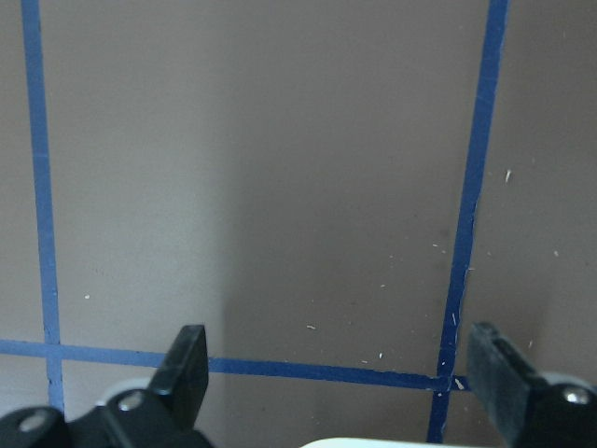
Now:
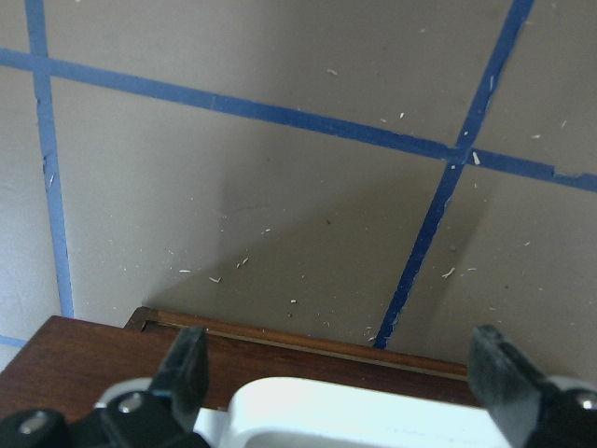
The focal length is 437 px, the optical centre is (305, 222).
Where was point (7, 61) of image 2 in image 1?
[24, 352]
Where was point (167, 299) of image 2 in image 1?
out of view
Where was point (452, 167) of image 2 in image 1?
[439, 395]
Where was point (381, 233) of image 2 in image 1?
out of view
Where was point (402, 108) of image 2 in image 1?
[380, 349]
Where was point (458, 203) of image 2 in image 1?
[454, 428]
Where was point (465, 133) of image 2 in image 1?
[443, 363]
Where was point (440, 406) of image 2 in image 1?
out of view
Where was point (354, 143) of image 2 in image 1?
[342, 385]
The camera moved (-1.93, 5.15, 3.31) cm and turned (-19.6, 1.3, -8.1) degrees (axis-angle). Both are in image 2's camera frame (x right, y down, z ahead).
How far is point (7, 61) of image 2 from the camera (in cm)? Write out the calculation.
Same point in image 1: (24, 352)
Lens distortion: small
Without the rotation = (24, 352) rotated by (19.6, -1.3, 8.1) degrees = (12, 159)
Shift in y = 159 - 61 = 98 px
Pixels from centre = 159 - 222 = -63 px
Depth = (focal length * move down - pixels from centre * move ahead) / shift = (437 * 5.15 - (-63) * 3.31) / 98 = (2250.55 - (-208.53)) / 98 = 2459.08 / 98 = 25.1 cm
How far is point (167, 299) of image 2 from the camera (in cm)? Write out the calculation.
Same point in image 1: out of view, so can't triangulate
Depth by eye: about 32.3 cm
